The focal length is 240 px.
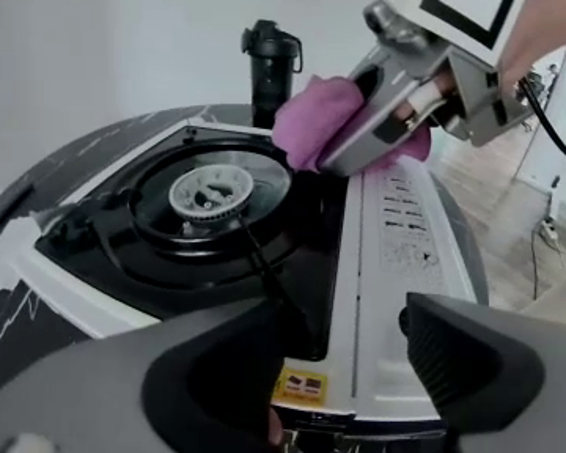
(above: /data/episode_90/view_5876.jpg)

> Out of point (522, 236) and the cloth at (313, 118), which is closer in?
cloth at (313, 118)
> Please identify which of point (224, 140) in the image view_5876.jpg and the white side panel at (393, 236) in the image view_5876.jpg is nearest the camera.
white side panel at (393, 236) in the image view_5876.jpg
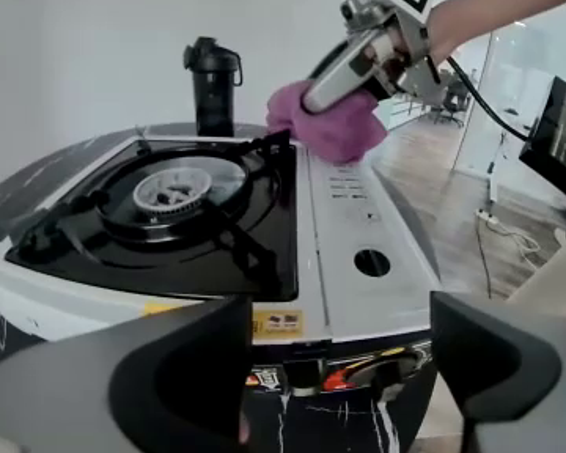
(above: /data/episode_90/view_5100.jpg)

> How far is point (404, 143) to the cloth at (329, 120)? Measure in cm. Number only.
293.2
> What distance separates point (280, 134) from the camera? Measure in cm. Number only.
25.3
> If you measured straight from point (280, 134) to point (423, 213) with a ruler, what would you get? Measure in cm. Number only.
172.2
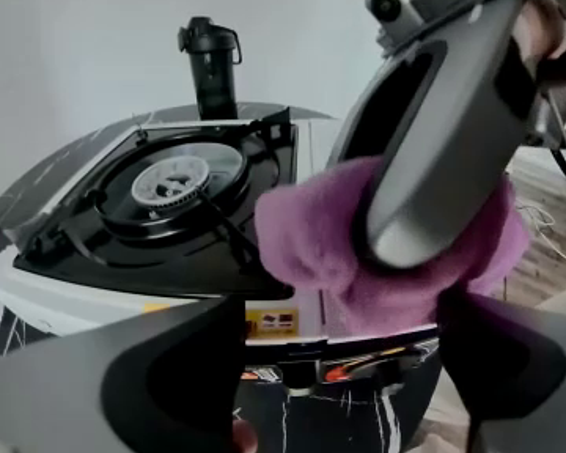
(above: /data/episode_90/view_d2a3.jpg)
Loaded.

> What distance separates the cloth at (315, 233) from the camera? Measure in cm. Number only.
8.0
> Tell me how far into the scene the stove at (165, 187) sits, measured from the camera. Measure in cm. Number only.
20.0
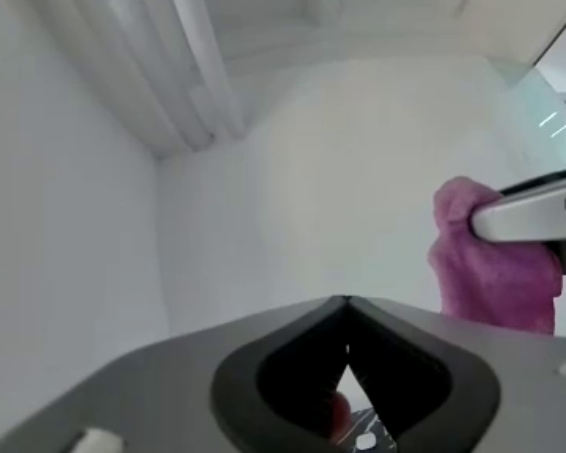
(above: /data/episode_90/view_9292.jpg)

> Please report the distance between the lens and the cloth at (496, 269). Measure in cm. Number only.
10.7
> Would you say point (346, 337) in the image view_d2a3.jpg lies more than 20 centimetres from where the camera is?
no
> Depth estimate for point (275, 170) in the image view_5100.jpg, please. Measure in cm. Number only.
23.4
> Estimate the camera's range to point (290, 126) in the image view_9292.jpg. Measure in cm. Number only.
127.2
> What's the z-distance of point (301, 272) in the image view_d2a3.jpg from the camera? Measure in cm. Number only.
9.0
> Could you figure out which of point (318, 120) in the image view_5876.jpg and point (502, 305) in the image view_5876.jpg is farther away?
point (502, 305) in the image view_5876.jpg
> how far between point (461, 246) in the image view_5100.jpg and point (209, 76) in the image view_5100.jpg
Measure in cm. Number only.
168.8
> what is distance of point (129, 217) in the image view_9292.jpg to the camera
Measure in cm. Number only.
98.1
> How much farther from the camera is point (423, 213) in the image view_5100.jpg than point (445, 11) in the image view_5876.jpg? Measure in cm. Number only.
153.7
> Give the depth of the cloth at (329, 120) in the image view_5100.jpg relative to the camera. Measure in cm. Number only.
21.3
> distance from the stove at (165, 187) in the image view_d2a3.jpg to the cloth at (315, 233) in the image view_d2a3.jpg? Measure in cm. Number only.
16.7
